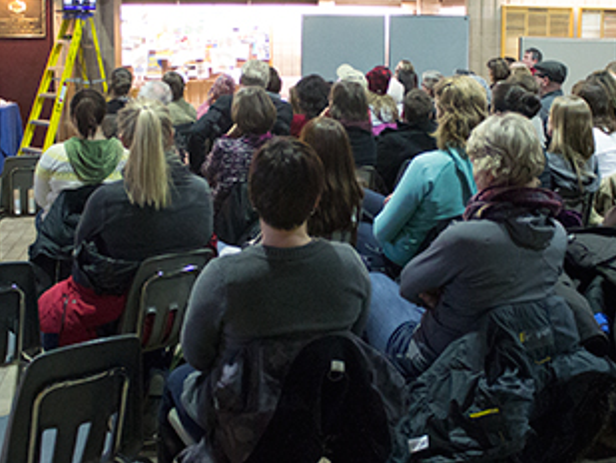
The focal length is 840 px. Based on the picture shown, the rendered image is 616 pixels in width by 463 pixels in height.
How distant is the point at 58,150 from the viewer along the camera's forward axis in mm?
4276

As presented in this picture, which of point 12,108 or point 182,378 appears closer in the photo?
point 182,378

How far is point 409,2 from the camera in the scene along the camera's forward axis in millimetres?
17506

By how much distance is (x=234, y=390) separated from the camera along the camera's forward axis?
226 cm

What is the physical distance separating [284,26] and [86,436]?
13.3 meters

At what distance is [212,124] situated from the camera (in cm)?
622

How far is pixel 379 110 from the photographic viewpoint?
21.4 ft

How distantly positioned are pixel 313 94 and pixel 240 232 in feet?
6.22

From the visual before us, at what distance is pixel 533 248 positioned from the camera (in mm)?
2632

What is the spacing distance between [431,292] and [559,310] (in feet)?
1.35

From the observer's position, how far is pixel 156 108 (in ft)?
11.3

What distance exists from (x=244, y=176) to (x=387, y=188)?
1178 millimetres

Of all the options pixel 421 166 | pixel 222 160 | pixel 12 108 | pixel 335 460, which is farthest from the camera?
pixel 12 108

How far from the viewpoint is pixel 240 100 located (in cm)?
439

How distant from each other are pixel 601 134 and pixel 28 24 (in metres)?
10.1

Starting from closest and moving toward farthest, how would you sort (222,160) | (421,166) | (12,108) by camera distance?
(421,166) < (222,160) < (12,108)

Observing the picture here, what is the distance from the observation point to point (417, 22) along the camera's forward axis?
12295mm

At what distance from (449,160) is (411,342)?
967 millimetres

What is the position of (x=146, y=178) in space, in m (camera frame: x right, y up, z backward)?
(-0.63, 0.21, -3.29)

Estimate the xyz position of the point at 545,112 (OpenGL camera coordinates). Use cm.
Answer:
(192, 96, -669)

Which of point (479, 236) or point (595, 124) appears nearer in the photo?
point (479, 236)

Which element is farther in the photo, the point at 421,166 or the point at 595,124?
the point at 595,124

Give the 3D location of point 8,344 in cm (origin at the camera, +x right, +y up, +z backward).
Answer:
(-109, -41, -315)
